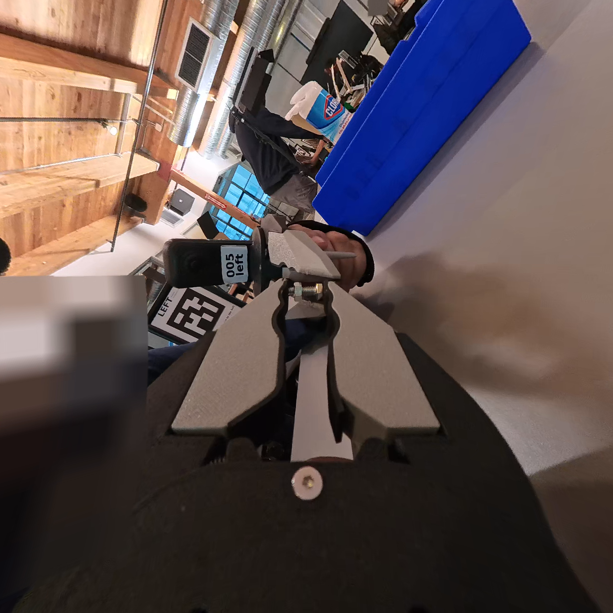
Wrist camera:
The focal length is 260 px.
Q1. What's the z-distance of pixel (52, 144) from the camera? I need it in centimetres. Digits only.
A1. 306.5

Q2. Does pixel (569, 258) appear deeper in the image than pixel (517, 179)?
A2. no

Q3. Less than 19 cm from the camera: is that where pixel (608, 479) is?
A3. yes

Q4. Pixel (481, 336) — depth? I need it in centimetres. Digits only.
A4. 15.9

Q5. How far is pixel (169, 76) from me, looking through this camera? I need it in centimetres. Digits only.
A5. 389.1

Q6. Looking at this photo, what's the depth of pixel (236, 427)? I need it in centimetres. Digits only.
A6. 6.4

